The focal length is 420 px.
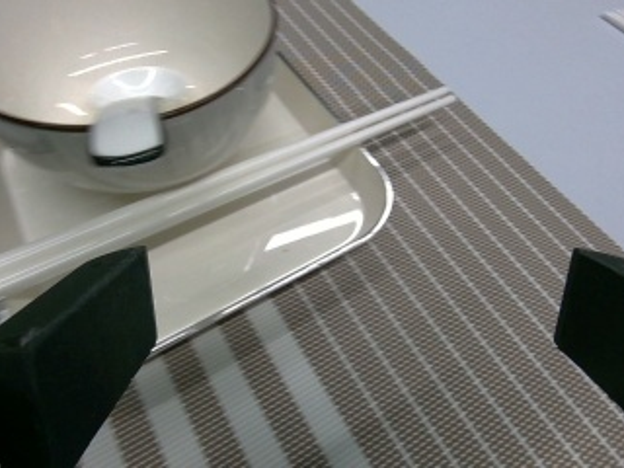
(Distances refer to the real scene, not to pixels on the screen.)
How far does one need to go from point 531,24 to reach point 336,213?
22.0cm

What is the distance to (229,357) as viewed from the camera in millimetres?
156

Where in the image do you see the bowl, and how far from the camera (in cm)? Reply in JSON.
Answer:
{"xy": [51, 88], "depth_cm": 17.9}

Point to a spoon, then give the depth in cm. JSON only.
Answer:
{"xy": [127, 127], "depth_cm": 10.5}

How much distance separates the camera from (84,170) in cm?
13.8

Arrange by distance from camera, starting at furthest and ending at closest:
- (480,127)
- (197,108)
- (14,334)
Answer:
(480,127) > (197,108) > (14,334)

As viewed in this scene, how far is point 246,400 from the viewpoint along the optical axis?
149 millimetres

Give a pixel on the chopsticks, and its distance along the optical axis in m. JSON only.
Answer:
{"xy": [199, 190], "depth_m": 0.168}

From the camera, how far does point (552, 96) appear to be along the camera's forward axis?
250 mm

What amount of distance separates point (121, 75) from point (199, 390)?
146 millimetres

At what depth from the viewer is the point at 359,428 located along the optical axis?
146 millimetres

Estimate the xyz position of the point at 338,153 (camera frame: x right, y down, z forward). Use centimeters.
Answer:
(1.3, -3.8, 20.1)

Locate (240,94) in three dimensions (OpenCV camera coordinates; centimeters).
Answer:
(-2.4, -4.6, 14.1)

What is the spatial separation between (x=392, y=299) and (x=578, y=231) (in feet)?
0.328

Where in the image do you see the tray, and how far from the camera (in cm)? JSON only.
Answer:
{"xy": [334, 207], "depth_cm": 19.3}

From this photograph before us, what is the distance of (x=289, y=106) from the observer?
0.734 ft

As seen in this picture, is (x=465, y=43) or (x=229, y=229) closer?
(x=229, y=229)

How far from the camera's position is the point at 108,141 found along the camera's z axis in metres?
0.101

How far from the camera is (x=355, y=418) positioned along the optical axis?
148mm

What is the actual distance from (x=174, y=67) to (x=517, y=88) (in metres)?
0.196
